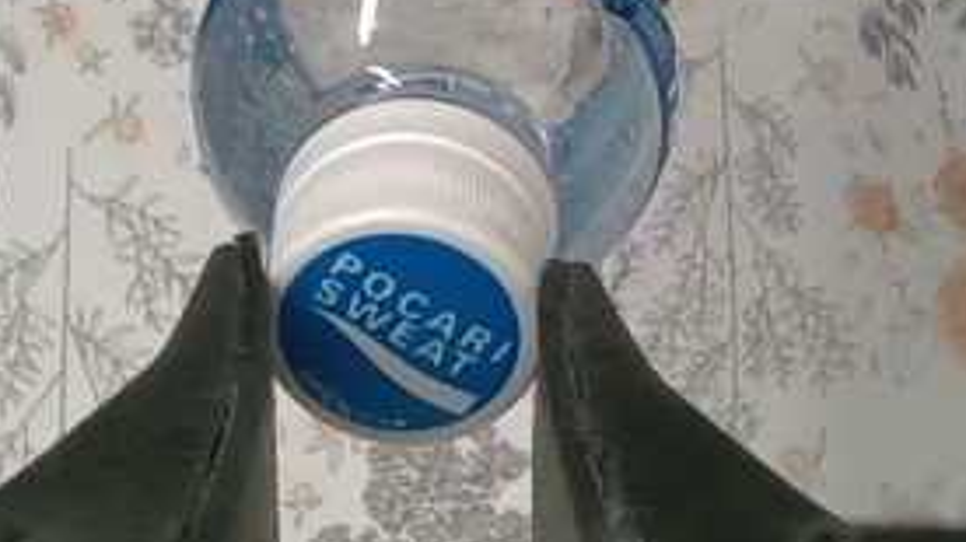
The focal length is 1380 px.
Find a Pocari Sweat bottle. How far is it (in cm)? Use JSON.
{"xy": [439, 47], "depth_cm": 15.7}
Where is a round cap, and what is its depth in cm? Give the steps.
Pixel: (414, 232)
Opposite edges: (381, 434), (436, 103)
Apparent span = √((436 - 381)² + (434 - 103)²) = 336 px
True span ≈ 3.4 cm
Depth = focal length × true span / apparent span = 1380 × 3.4 / 336 = 14.0 cm
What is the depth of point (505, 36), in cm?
15.9
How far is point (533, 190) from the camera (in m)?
0.14
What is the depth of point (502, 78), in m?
0.16
